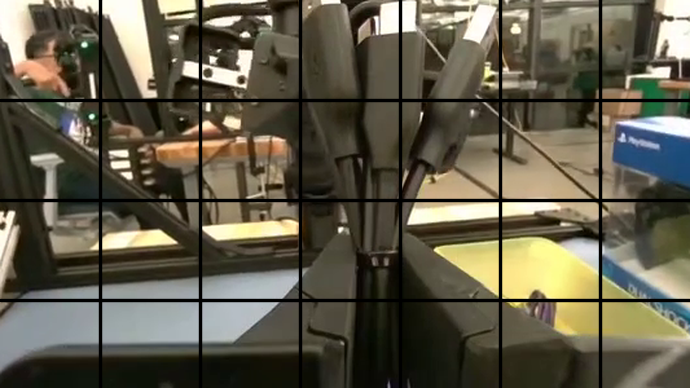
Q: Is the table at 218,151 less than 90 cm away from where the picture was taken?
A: No.
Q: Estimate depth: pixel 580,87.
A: 431.7 cm.
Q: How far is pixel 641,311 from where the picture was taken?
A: 30.8 cm.
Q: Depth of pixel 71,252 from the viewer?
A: 57.0 cm.
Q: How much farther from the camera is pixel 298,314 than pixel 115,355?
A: 3.2 cm.
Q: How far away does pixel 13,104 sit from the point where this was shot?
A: 45.6 cm.
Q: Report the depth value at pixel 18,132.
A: 46.8 cm.
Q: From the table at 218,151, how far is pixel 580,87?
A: 415.2 cm.
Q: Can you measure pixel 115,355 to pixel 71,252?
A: 64.8 cm.
